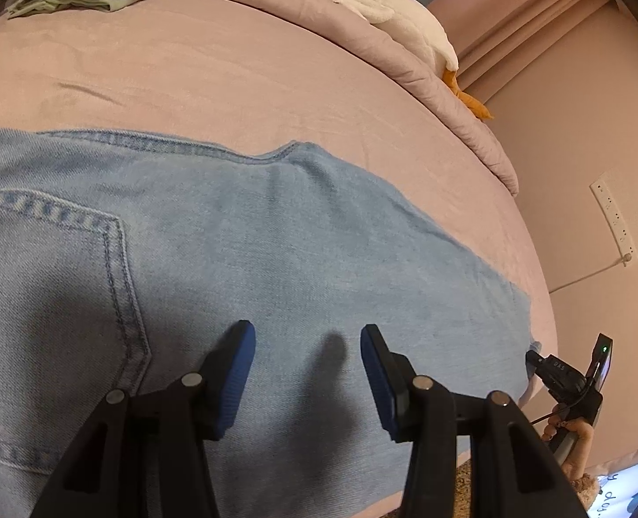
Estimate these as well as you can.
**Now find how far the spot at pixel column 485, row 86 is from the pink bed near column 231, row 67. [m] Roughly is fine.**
1.60

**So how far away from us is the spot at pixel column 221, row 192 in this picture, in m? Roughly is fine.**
0.11

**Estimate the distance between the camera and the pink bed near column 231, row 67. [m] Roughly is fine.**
0.18

